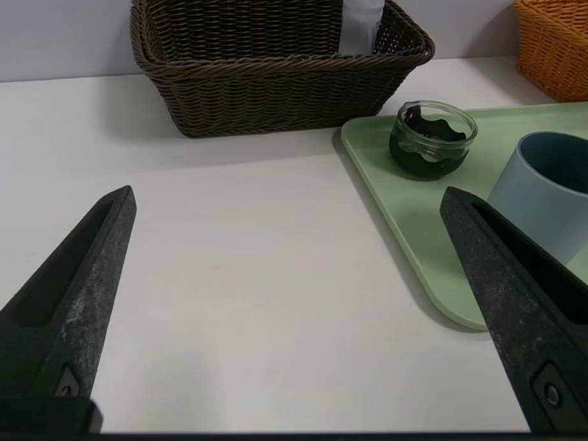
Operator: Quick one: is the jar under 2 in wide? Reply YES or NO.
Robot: NO
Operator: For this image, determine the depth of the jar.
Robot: 14.4 in
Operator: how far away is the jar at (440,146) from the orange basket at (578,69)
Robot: 10.8 in
